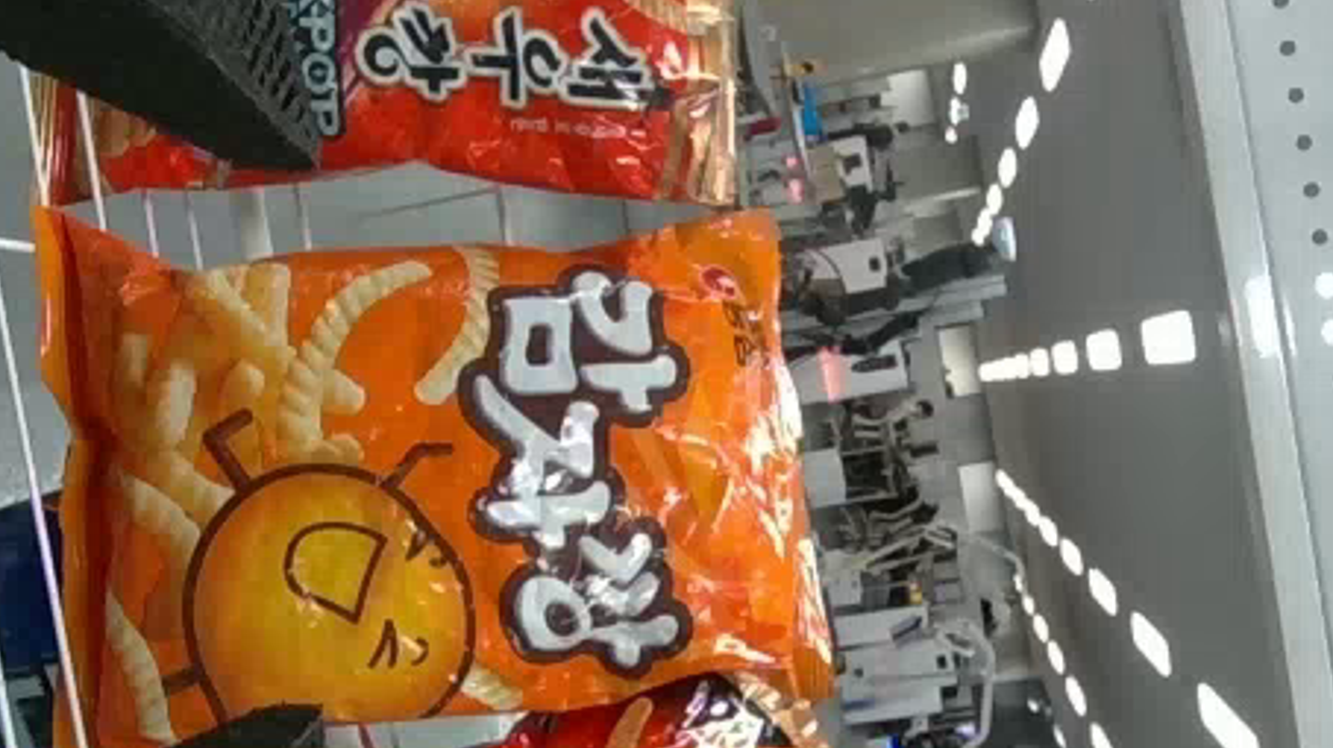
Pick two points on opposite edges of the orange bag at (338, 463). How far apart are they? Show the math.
True size ≈ 21.6 cm
Edge pixels: (65, 491), (793, 418)
Size in the image = √((793 − 65)² + (491 − 418)²) = 732 px
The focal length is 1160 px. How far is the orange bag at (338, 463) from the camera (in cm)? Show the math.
Depth = focal length × true size ÷ size in the image = 1160 × 21.6 ÷ 732 = 34.2 cm
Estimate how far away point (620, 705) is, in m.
0.383
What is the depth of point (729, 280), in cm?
39.2
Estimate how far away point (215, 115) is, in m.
0.144
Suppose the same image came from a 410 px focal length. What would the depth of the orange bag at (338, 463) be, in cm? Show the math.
Depth = focal length × true size ÷ size in the image = 410 × 21.6 ÷ 732 = 12.1 cm
